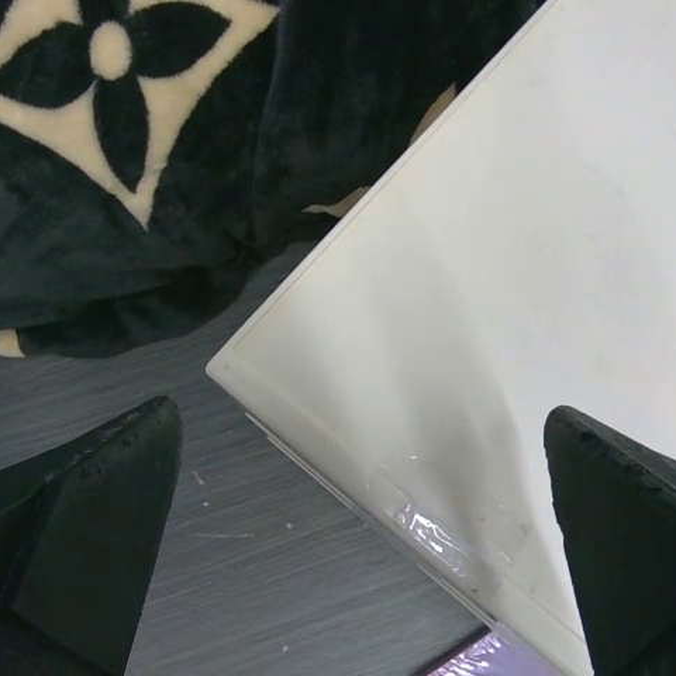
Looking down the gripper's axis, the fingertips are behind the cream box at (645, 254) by 6.4 centimetres.
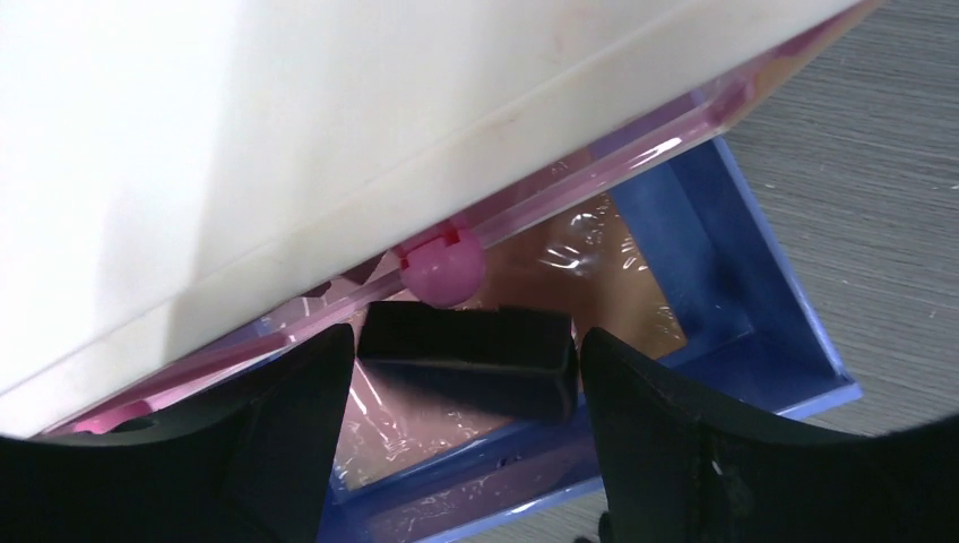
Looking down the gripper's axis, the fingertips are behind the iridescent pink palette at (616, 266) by 4.7 centimetres.
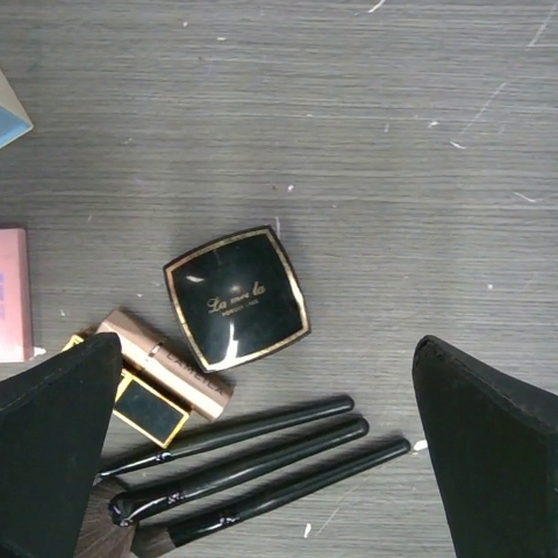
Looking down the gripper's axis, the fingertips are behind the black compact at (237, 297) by 8.1 centimetres.
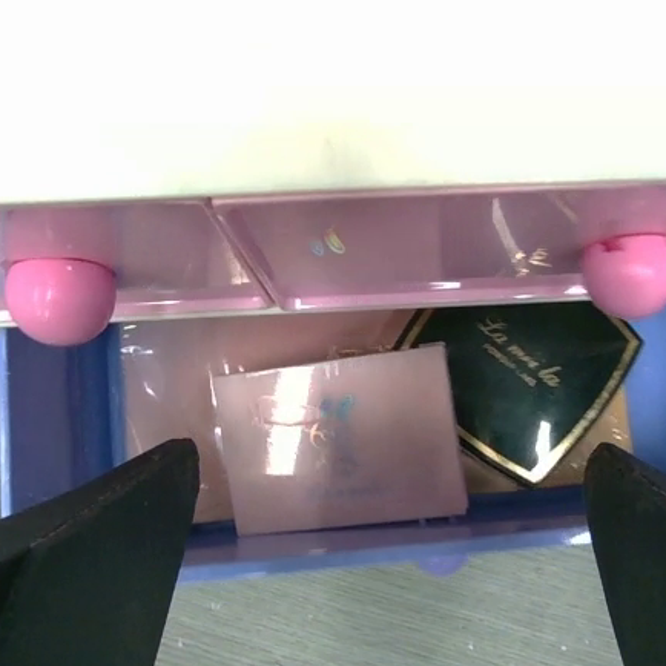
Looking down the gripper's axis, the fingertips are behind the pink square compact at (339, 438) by 3.2 centimetres.
